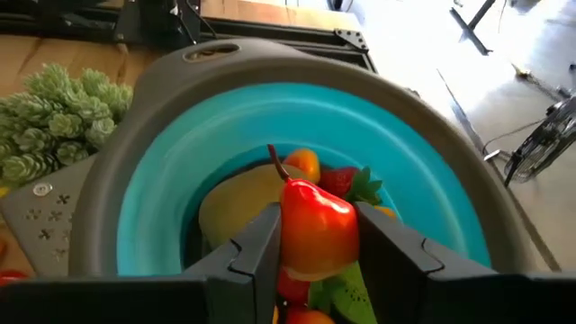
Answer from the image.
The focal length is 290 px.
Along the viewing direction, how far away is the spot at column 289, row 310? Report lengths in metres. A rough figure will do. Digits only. 0.15
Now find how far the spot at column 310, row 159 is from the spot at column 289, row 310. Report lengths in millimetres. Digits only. 91
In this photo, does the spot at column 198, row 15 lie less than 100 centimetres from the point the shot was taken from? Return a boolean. True
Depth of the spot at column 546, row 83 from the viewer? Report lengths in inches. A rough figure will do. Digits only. 98
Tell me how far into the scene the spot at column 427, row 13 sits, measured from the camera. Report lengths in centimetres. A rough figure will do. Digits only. 279
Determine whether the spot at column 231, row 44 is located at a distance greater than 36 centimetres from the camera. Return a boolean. False
